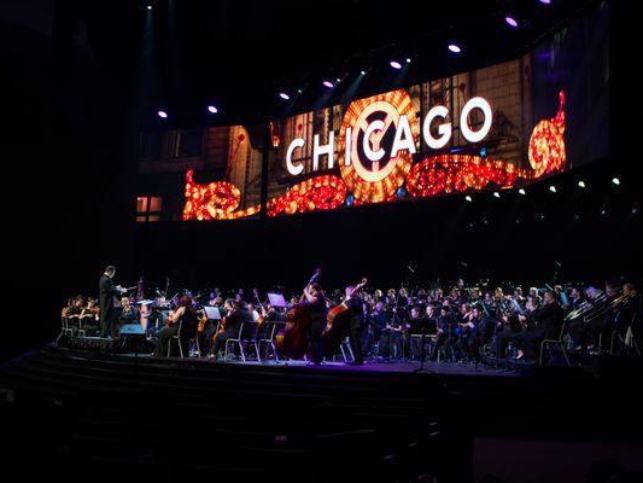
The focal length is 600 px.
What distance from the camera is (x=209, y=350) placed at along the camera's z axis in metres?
13.1

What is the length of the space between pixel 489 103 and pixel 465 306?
14.3 ft

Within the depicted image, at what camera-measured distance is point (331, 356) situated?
11.2 meters

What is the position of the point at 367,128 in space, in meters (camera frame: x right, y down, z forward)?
(1.17, -2.88, 15.38)

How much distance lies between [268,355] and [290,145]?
270 inches

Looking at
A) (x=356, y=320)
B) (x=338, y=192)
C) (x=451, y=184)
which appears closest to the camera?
(x=356, y=320)

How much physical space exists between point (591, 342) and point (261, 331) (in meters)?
6.70

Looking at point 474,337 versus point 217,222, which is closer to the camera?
point 474,337

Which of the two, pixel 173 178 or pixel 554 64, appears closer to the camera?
pixel 554 64

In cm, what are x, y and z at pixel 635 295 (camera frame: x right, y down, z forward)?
(498, 85, 961)

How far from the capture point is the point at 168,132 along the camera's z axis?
18888mm

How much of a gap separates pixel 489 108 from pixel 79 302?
34.6ft

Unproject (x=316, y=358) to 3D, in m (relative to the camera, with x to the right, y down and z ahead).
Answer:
(-0.08, 1.97, 10.20)

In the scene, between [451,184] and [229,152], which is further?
[229,152]

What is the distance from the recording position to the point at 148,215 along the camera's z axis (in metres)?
19.0

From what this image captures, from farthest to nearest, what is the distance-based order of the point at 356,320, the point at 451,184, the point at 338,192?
the point at 338,192
the point at 451,184
the point at 356,320

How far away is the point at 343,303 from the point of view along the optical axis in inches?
405

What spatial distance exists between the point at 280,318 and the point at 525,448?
6.47 metres

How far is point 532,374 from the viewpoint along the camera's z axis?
8631mm

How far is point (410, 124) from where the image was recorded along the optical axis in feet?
47.3

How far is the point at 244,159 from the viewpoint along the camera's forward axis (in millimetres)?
18187

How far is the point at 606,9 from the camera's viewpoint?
957cm

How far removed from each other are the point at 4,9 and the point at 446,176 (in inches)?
435
